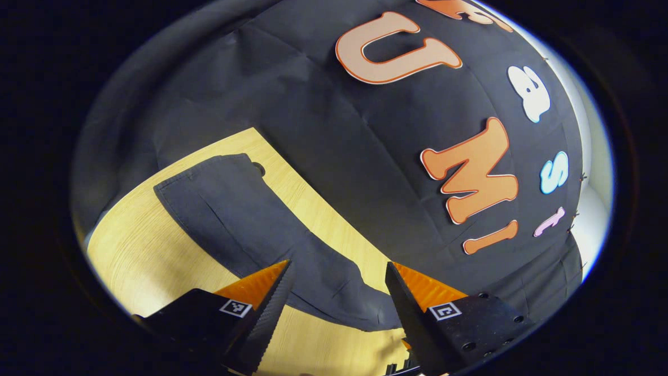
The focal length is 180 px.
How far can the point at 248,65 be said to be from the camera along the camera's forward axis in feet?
1.425

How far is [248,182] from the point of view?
0.461m

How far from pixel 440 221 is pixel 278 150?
0.733 metres

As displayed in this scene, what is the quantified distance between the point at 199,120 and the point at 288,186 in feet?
1.661

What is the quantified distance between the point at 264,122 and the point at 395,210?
0.639 m

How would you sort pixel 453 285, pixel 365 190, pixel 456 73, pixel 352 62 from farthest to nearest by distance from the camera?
pixel 453 285 > pixel 365 190 > pixel 352 62 > pixel 456 73

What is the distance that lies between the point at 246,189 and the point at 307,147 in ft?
0.944

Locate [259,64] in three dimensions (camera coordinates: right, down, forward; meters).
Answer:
(-0.260, -0.476, 0.438)

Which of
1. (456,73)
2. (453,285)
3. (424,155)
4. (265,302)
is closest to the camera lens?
(265,302)

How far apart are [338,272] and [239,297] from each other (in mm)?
491

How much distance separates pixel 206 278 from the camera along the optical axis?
0.237 meters

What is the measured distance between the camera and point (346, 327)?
1.232ft

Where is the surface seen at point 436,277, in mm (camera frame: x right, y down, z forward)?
(657, 658, 894)

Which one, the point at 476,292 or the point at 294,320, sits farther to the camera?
the point at 476,292

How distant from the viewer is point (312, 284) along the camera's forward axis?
0.416 meters

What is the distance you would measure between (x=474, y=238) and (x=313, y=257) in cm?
74.9

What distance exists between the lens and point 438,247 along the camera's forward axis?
0.743m

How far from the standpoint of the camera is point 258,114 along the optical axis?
0.591m

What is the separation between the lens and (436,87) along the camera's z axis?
34.7 centimetres

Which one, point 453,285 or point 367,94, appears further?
point 453,285

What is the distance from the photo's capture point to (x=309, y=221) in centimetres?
61.7

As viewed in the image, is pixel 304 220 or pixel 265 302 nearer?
pixel 265 302

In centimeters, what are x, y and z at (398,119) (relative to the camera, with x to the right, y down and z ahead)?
(18.0, -21.8, 45.1)
